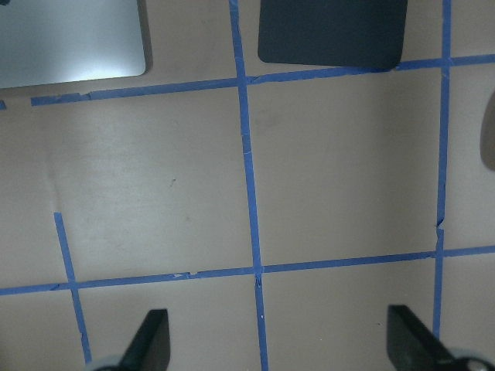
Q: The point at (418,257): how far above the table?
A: Approximately 0.000 m
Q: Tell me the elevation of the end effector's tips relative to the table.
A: Approximately 0.293 m
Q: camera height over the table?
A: Approximately 0.435 m
